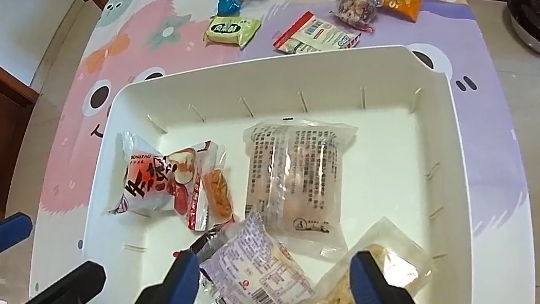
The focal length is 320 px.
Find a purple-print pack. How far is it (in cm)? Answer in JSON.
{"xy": [257, 275], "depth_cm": 23.2}
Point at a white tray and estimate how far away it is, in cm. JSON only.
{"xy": [150, 98], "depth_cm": 31.1}
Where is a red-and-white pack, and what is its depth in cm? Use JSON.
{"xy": [151, 183], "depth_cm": 27.5}
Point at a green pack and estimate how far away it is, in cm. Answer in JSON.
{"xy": [232, 28], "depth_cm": 37.5}
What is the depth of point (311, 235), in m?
0.252
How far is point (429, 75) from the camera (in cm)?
23.2
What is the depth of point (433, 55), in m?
0.305
